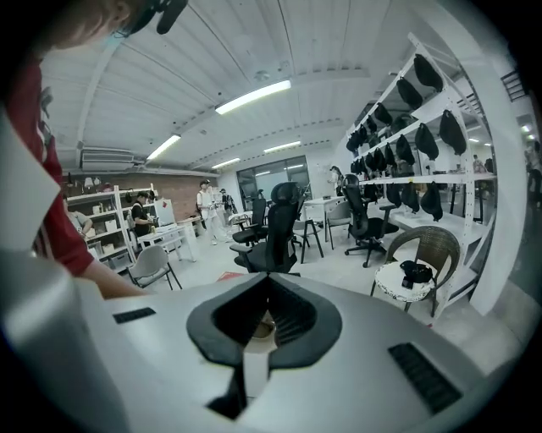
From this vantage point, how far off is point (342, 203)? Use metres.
1.723 m
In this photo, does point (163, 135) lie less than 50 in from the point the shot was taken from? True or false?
False
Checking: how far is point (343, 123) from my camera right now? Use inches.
116.4 in
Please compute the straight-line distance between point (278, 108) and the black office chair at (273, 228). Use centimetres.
275.4 cm
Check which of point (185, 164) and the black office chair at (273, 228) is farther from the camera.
Point (185, 164)
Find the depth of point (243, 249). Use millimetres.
1073 mm
